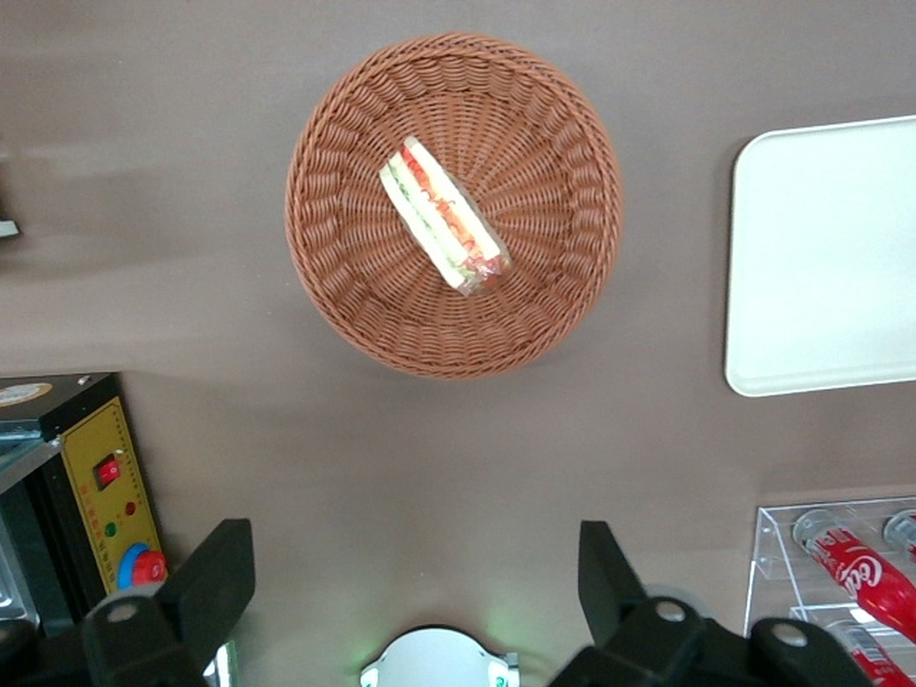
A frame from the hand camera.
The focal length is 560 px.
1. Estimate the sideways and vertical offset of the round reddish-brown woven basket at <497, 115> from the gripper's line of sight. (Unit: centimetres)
4.6 centimetres to the right and 20.5 centimetres up
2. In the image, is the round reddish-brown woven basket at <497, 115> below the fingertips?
no
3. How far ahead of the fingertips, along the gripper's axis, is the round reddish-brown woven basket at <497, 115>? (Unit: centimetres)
about 37.0 centimetres
